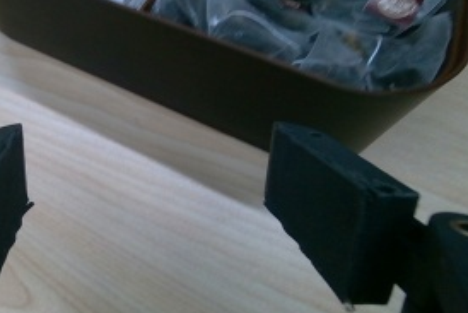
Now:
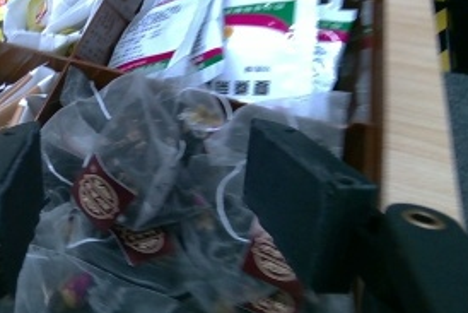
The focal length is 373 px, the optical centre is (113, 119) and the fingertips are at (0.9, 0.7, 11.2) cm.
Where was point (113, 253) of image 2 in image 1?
[268, 1]
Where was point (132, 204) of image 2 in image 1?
out of view
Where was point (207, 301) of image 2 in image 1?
[335, 35]
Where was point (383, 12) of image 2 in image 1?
out of view
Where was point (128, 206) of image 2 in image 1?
out of view
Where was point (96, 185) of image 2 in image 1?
out of view
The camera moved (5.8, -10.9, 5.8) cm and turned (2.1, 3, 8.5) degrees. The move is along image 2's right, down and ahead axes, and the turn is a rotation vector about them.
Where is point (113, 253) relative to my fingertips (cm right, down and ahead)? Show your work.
Match in image 1: (268, 1)
Lens distortion: small
Corrected for the turn = (268, 1) rotated by (-2.1, -3, -8.5) degrees = (227, -2)
Shift in y = -2 - 253 = -255 px
Pixels from centre = -2 - 119 = -121 px
Depth = (focal length * move down - pixels from centre * move ahead) / shift = (373 * (-10.9) - (-121) * 5.8) / (-255) = (-4065.7 - (-701.8)) / (-255) = -3363.9 / (-255) = 13.2 cm
Right of the camera = (x - centre x) * depth / focal length = (113 - 113) * 13.2 / 373 = 0.0 cm
Down from the camera = (y - centre y) * depth / focal length = (253 - 119) * 13.2 / 373 = 4.7 cm
Offset = (right, down, depth) - fingertips = (0.0, 4.7, 13.2) - (0.9, 0.7, 11.2) = (-0.9, 4.0, 2.0) cm
Would the fingertips close on that exact spot? no
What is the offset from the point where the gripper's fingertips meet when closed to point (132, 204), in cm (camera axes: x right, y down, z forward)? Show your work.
Match in image 1: out of view, so can't triangulate
Depth: about 12.2 cm
Right of the camera = (x - centre x) * depth / focal length = (132 - 113) * 12.2 / 373 = 0.6 cm
Down from the camera = (y - centre y) * depth / focal length = (204 - 119) * 12.2 / 373 = 2.8 cm
Offset = (right, down, depth) - fingertips = (0.6, 2.8, 12.2) - (0.9, 0.7, 11.2) = (-0.3, 2.1, 1.0) cm
Would the fingertips close on that exact spot? no
